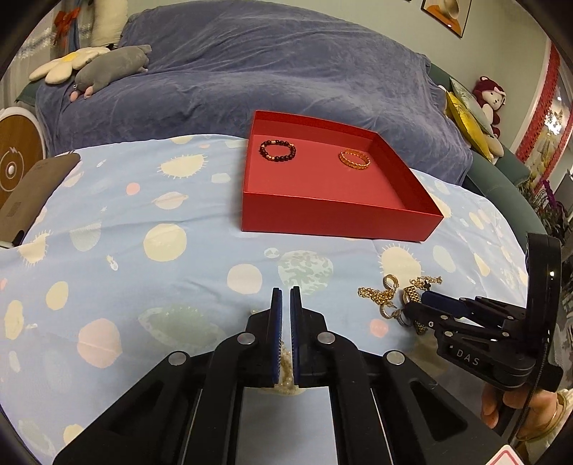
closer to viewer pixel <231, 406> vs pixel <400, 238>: Pixel <231, 406>.
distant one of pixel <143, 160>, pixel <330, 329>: Pixel <143, 160>.
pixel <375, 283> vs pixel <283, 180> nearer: Pixel <375, 283>.
